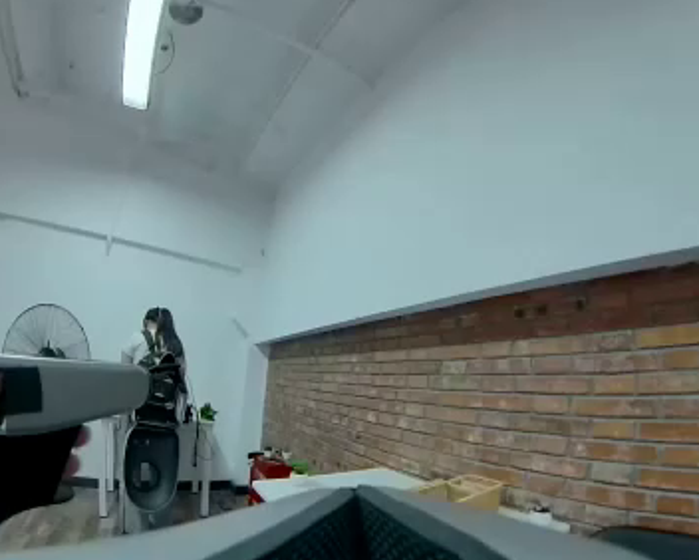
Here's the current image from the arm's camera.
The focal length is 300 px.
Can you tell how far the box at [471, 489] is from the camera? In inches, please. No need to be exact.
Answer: 26 inches
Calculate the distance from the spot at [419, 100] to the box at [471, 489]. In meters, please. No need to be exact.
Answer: 1.65 meters
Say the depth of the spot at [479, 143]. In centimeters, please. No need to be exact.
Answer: 102 centimeters
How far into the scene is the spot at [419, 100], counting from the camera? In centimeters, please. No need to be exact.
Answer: 142 centimeters
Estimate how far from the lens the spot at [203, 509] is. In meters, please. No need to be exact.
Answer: 1.69 meters
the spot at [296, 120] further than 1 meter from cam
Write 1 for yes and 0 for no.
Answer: 1
